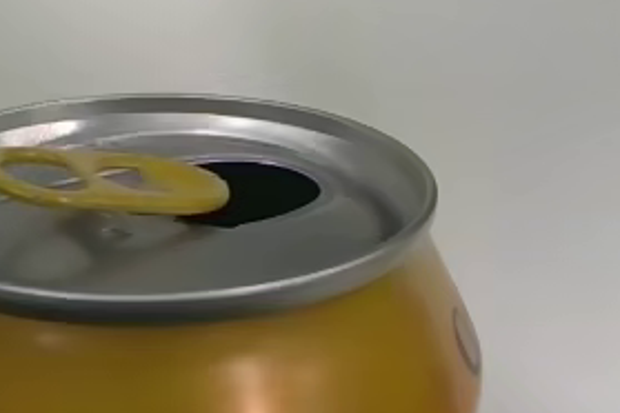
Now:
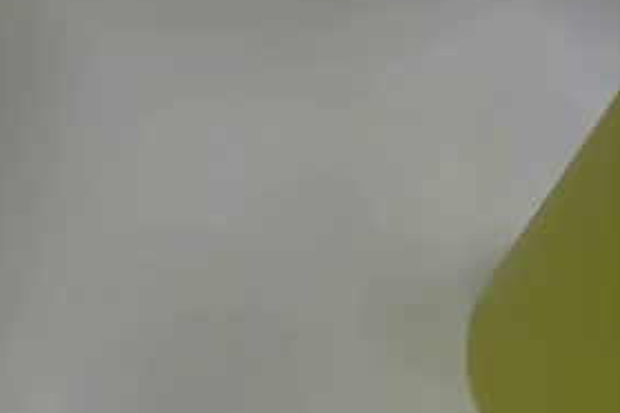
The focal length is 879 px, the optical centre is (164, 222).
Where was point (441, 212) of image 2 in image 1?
out of view
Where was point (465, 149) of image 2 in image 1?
out of view
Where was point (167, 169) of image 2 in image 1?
out of view
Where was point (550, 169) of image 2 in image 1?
out of view
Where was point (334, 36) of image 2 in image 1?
out of view
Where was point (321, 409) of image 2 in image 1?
out of view
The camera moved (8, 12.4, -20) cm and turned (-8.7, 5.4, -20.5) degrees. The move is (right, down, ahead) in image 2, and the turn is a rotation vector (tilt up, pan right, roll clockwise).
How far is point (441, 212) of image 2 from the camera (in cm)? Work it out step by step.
In image 1: out of view, so can't triangulate
Depth by eye: about 47.3 cm
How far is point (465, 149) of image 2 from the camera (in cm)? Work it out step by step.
In image 1: out of view, so can't triangulate
Depth by eye: about 49.2 cm
